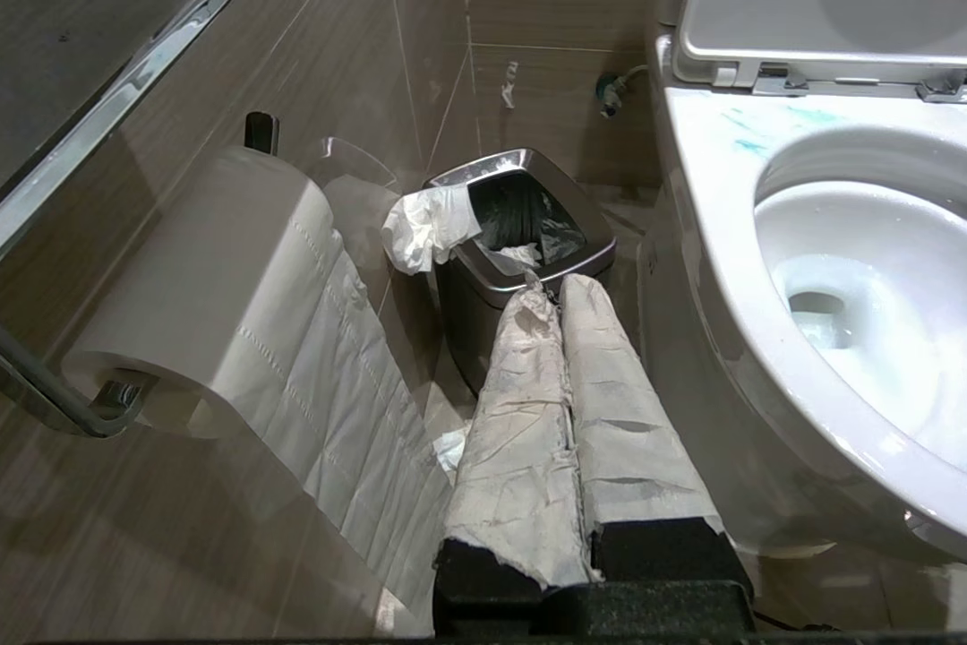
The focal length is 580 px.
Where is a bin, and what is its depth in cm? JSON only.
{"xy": [533, 207], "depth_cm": 78.2}
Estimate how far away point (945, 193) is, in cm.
59.0
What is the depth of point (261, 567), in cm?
41.5
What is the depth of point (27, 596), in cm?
23.3
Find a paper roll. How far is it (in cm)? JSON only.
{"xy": [235, 314], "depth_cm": 20.4}
